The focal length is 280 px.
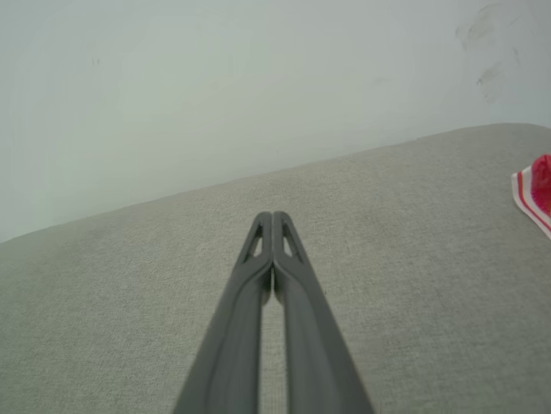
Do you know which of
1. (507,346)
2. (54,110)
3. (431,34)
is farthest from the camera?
(54,110)

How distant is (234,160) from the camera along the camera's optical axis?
651 mm

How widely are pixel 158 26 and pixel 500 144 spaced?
0.59 m

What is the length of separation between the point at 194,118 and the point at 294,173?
0.988 feet

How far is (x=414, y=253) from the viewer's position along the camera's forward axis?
0.781 ft

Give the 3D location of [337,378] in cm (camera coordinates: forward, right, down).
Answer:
(5.3, 1.2, 3.2)

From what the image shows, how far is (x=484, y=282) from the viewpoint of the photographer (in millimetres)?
203

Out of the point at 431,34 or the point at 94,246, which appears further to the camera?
the point at 431,34

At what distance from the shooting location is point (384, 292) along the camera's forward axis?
21.4 cm

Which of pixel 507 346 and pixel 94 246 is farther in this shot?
pixel 94 246

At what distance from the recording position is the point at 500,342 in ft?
0.56

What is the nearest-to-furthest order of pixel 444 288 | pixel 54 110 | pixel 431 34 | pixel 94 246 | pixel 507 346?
pixel 507 346 → pixel 444 288 → pixel 94 246 → pixel 431 34 → pixel 54 110

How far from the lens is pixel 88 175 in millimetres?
696

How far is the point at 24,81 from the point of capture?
581 millimetres

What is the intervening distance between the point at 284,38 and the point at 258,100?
0.401 feet

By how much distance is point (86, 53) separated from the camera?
1.786ft

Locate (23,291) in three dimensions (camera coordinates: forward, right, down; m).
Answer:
(0.346, -0.325, 0.110)

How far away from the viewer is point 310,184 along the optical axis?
1.268 feet

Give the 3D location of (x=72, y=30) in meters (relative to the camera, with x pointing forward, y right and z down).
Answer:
(0.524, -0.400, -0.347)

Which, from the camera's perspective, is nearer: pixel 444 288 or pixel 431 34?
pixel 444 288

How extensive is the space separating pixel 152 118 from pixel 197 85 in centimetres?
12.9

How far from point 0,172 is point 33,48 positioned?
372mm

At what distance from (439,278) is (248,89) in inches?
19.42
